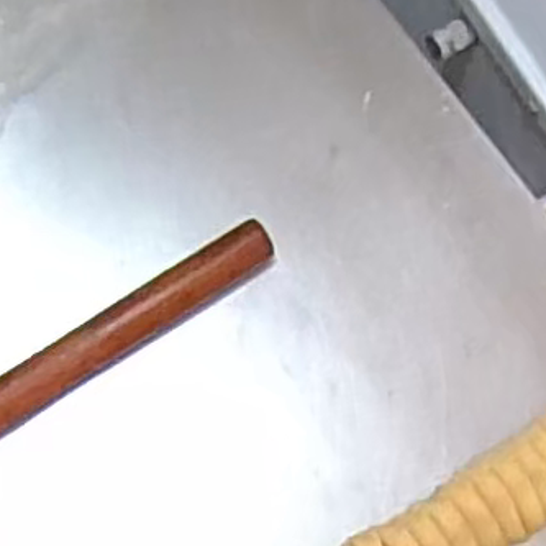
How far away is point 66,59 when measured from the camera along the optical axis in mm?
610

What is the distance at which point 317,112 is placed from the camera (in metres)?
0.621

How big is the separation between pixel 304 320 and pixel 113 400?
118 mm

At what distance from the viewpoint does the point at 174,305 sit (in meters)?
0.568

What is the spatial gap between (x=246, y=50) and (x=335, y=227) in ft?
0.393

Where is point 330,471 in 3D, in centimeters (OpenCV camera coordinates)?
(3.3, 11.3, 57.1)

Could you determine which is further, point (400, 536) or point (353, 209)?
point (353, 209)

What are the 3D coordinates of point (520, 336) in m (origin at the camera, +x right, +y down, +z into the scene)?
(0.141, 0.037, 0.592)

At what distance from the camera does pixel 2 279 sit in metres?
0.599

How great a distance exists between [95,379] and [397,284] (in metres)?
0.183

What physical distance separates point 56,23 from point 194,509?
0.294 m

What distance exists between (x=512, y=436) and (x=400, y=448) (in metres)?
0.062

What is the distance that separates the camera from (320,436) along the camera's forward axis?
1.882 feet

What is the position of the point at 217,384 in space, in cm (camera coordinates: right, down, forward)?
(-3.1, 6.3, 56.7)

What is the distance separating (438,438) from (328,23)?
255 millimetres

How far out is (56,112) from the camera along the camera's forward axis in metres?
0.610

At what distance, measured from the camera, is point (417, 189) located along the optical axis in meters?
0.610

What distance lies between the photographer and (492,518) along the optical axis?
0.549 metres

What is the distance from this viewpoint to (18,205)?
0.605 meters

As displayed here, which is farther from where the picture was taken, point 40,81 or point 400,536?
point 40,81
